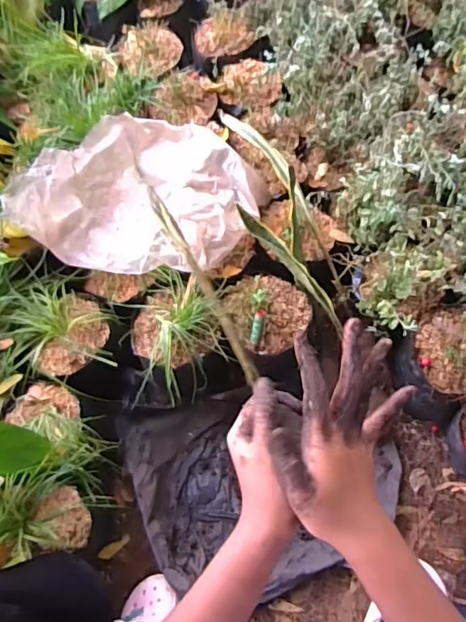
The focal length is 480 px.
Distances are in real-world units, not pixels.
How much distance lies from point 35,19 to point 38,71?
16.1cm

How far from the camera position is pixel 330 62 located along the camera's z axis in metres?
0.958

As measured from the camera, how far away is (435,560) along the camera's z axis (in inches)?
29.43

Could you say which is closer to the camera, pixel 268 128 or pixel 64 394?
pixel 64 394

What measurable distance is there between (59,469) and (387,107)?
82.1 centimetres

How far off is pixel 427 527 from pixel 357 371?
1.796 ft

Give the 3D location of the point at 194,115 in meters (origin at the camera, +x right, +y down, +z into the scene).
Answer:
(-0.079, -0.417, 1.058)

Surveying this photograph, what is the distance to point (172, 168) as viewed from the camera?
0.894m

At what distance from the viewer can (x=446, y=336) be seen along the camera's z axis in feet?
2.410

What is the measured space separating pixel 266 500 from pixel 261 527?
2.0 cm

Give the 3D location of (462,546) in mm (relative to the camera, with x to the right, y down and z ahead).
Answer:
(370, 379, 749)

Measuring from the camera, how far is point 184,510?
828mm

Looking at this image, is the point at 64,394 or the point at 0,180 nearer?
the point at 64,394

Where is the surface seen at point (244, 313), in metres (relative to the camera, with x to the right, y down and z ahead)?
(0.019, 0.004, 0.793)

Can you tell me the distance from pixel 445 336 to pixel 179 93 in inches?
29.75

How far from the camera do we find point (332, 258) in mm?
834

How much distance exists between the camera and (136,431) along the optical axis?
2.848 feet

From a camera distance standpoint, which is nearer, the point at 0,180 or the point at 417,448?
the point at 417,448

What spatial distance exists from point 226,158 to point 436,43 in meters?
0.500

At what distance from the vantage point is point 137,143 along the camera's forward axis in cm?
90.8

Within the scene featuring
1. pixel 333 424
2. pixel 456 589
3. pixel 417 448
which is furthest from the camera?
pixel 417 448

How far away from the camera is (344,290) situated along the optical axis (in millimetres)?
830

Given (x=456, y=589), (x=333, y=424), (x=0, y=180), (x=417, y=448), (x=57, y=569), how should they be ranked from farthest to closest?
(x=0, y=180) > (x=417, y=448) > (x=456, y=589) > (x=57, y=569) > (x=333, y=424)
